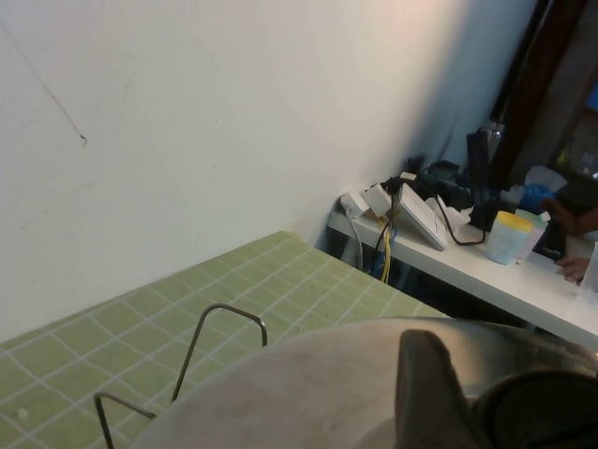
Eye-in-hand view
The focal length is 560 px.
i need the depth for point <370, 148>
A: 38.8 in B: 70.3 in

A

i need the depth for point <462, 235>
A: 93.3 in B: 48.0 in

B

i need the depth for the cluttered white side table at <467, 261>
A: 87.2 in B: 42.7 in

B

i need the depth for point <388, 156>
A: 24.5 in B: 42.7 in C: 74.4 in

B

